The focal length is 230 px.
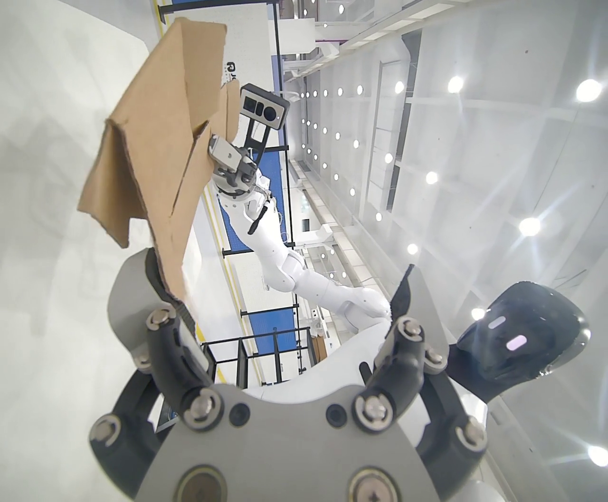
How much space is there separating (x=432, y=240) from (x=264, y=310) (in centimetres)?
322.6

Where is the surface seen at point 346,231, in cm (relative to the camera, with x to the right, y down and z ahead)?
(154.5, -65.5, 623.4)

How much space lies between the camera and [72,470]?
0.196 meters

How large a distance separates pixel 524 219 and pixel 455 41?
102.84 inches

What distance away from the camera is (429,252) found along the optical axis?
404.8cm

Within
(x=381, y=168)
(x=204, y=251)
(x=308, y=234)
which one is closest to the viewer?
(x=204, y=251)

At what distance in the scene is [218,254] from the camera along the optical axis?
340.8 centimetres

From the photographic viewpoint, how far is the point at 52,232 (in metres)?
0.224

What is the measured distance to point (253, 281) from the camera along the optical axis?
394.0 cm

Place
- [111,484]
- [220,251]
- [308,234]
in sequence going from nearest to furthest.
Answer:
1. [111,484]
2. [220,251]
3. [308,234]

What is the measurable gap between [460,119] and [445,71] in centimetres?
76.3

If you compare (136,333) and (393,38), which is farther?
(393,38)

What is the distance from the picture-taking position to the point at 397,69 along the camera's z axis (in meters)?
3.879

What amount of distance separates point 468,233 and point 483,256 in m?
0.392

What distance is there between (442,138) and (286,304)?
3.719 m

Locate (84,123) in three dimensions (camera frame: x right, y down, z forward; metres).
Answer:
(-0.273, -0.175, 0.280)

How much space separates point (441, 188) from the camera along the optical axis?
11.691 ft

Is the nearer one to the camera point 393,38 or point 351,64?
point 393,38

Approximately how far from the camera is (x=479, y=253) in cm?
325.3

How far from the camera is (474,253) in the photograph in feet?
10.949

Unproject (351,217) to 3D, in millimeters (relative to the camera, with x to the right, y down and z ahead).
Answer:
(1643, -1000, 6107)

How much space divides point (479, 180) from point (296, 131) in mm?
4944
